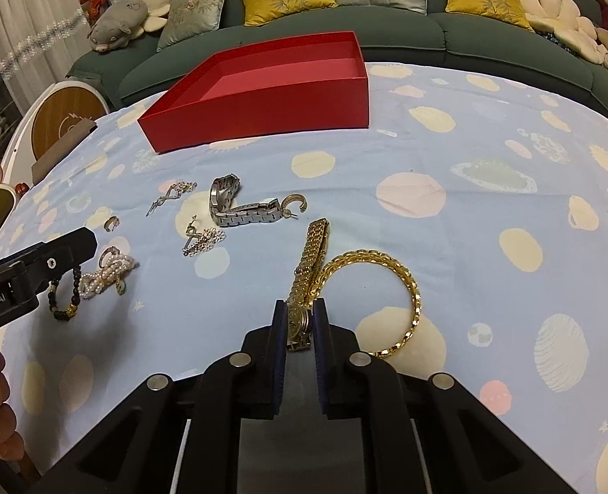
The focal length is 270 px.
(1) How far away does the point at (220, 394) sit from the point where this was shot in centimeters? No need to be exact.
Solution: 6 cm
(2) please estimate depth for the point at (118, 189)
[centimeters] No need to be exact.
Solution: 25 cm
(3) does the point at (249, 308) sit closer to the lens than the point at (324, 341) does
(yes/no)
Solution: No
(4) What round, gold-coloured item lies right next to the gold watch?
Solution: A gold bangle
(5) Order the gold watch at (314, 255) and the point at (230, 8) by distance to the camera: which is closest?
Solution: The gold watch at (314, 255)
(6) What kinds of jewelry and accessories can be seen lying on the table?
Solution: Watches, bracelets, chains and rings
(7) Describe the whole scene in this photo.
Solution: A table covered with a light blue, spotted cloth holds scattered jewelry and watches, along with an open red box. Black gripper jaws reach in from the bottom of the view, and part of another black device and some fingertips show at the left edge. Behind the table is a green sofa with cushions and plush toys.
